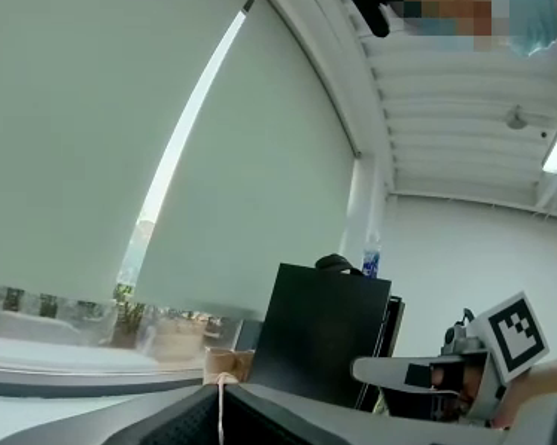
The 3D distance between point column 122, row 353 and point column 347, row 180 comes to 2.279 m.
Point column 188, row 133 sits 0.727 m from the camera.
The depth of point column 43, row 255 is 0.358 m.
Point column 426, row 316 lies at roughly 2.402 m from the camera.
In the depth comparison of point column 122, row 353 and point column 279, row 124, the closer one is point column 122, row 353.
